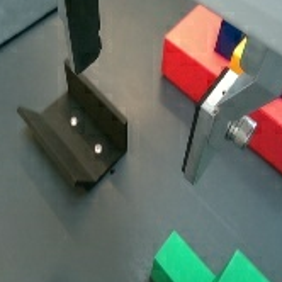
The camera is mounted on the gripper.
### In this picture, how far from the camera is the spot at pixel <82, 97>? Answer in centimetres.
37.1 centimetres

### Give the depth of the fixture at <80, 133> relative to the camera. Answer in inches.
14.3 inches

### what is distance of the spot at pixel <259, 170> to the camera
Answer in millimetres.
361 millimetres

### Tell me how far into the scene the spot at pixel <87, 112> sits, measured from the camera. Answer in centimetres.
37.8 centimetres

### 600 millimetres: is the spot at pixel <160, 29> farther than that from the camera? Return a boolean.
false

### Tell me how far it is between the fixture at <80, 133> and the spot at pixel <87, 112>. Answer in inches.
1.1 inches

